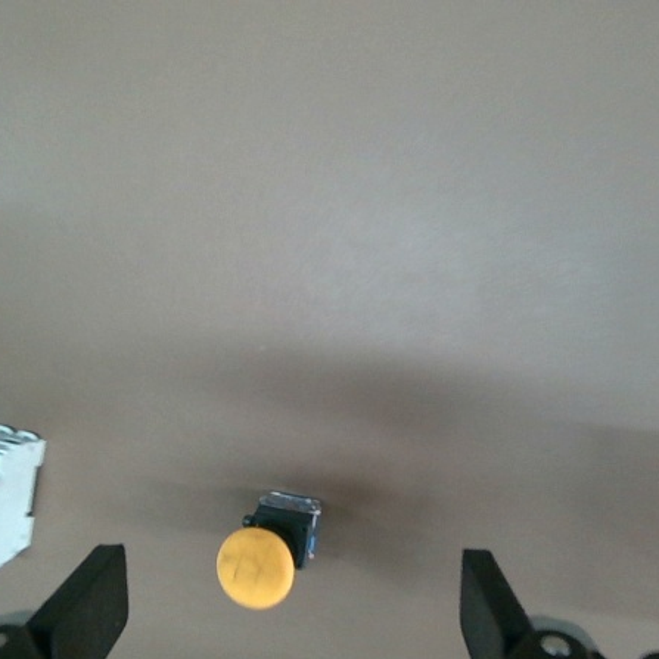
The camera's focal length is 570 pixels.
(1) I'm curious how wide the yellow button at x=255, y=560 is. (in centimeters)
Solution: 3.8
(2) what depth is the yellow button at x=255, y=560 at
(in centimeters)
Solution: 27.0
